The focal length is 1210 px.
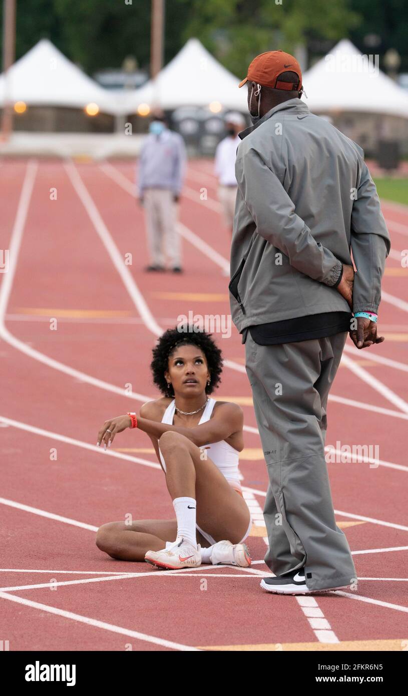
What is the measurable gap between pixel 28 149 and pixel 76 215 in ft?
70.8

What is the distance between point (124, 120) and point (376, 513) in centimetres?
5469

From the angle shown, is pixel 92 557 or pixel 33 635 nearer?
pixel 33 635

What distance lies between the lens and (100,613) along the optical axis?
4219mm

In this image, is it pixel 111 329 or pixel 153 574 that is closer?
pixel 153 574

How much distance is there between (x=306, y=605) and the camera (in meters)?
4.39

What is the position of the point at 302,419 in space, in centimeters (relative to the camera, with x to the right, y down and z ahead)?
(36, 26, 442)

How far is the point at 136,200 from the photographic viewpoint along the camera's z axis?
28.7 metres

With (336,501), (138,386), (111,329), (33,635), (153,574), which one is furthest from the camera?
(111,329)

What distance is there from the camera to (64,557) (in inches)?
205

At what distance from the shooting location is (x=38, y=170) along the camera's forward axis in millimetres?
38094

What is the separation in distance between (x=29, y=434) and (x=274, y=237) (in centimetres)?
397

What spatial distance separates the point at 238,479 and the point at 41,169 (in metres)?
34.1

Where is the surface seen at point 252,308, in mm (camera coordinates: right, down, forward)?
(179, -148, 4492)

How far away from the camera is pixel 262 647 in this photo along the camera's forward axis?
3865 millimetres

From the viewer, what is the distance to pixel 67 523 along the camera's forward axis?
5898 mm

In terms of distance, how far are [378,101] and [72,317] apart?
36629mm

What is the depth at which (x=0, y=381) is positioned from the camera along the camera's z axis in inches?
378

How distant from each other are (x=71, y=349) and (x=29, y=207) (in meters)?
15.5

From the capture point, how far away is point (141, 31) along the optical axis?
63.8 metres

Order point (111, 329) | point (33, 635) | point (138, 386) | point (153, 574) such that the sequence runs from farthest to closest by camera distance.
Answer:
1. point (111, 329)
2. point (138, 386)
3. point (153, 574)
4. point (33, 635)

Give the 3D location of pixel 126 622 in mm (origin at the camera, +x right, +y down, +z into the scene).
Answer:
(-262, 933, 4109)
